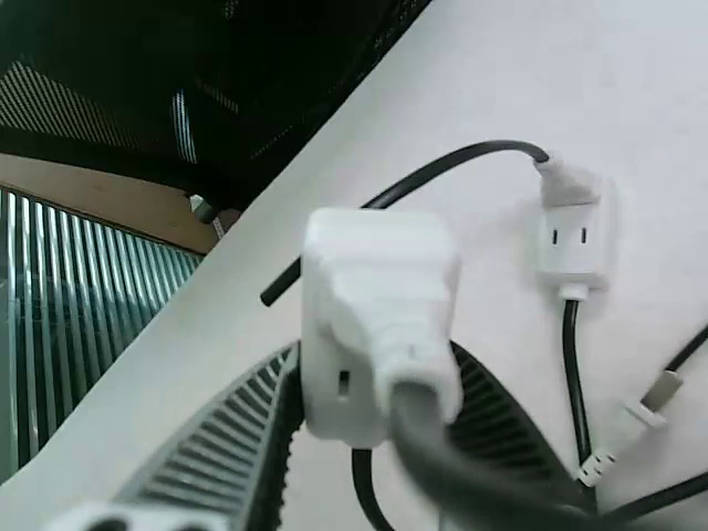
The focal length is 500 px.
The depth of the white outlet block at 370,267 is 9.8cm.
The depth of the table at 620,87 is 24.2cm.
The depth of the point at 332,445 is 27.8cm.
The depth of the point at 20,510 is 44.9cm.
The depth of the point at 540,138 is 25.9cm.
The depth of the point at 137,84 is 46.3cm.
